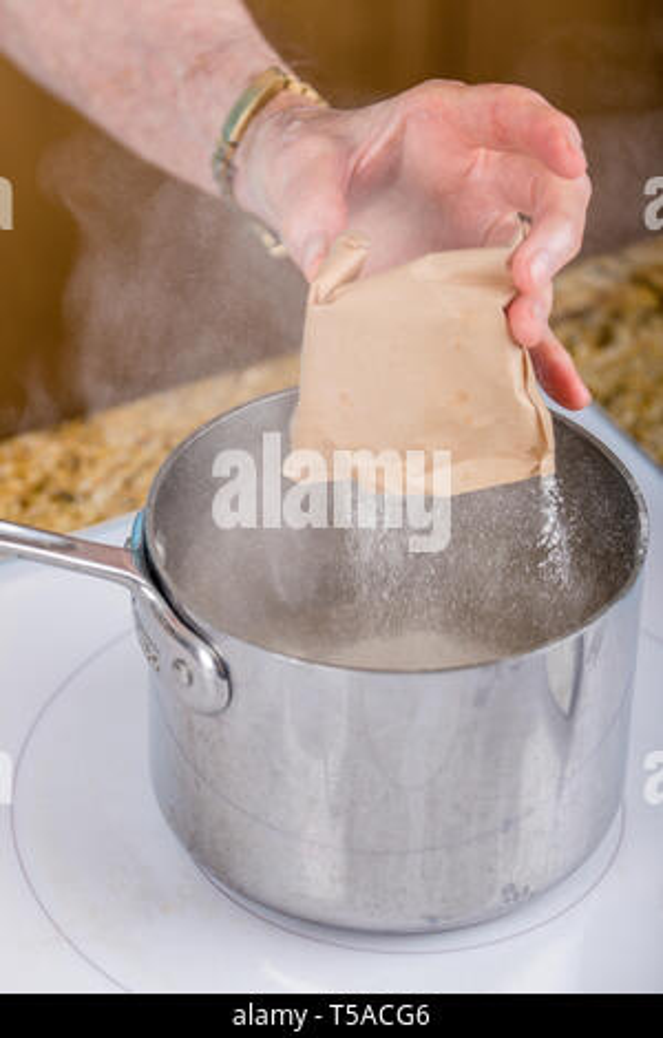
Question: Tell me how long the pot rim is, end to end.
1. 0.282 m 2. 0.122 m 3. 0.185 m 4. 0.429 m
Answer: 3. 0.185 m

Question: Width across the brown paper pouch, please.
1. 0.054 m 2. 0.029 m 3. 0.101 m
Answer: 3. 0.101 m

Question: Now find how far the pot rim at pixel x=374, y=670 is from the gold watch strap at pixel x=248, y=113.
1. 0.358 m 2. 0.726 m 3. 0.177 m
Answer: 1. 0.358 m

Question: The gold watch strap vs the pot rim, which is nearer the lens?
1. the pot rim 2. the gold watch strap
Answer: 1. the pot rim

